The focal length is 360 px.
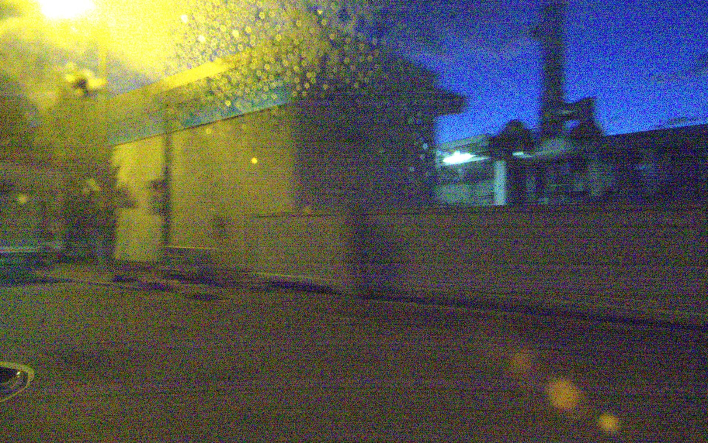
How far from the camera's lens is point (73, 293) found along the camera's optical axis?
899 cm

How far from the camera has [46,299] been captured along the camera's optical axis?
8.12 m

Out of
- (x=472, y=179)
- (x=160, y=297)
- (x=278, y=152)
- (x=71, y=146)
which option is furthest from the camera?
(x=472, y=179)

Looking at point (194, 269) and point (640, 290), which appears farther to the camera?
point (194, 269)

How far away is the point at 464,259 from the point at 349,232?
109 inches

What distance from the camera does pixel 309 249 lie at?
978 cm

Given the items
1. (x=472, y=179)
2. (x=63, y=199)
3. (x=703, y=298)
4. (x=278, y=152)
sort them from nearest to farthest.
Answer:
1. (x=703, y=298)
2. (x=278, y=152)
3. (x=63, y=199)
4. (x=472, y=179)

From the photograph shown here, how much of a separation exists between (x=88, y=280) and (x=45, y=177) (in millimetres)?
3316

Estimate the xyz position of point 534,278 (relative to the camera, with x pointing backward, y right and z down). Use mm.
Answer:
(-6946, 3449, 933)

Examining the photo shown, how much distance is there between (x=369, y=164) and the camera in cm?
1343

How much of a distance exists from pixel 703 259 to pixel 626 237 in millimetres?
1024

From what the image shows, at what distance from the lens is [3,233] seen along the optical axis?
10.9 metres

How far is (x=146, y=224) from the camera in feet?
56.5

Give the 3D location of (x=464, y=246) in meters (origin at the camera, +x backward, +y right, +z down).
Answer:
(-7.65, 2.32, 0.37)

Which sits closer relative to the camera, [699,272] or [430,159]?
[699,272]

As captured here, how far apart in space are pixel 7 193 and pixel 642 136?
27245 mm

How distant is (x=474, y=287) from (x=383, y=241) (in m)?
2.30

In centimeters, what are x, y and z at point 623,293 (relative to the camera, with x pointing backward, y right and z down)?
(-623, 463, 108)

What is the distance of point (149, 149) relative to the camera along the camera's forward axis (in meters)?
17.2

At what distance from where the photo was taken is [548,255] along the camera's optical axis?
22.4 feet

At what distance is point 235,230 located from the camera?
13999mm

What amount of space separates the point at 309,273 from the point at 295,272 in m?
0.49

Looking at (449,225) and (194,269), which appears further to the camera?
(194,269)
